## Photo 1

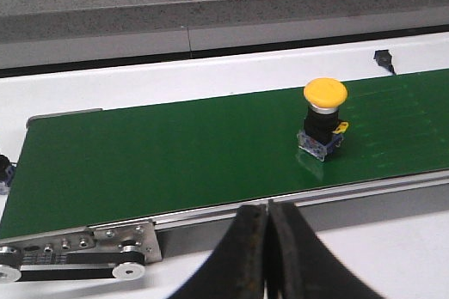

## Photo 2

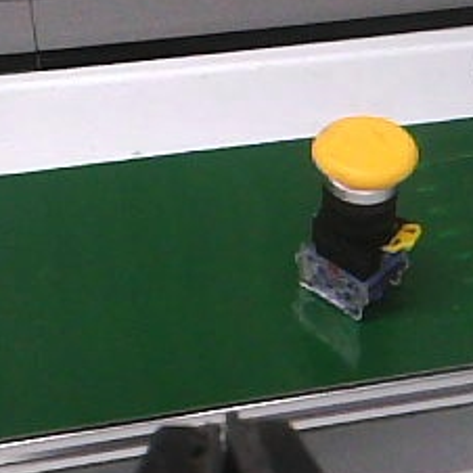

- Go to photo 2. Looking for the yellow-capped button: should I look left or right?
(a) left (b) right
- b
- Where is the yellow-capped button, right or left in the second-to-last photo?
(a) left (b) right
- b
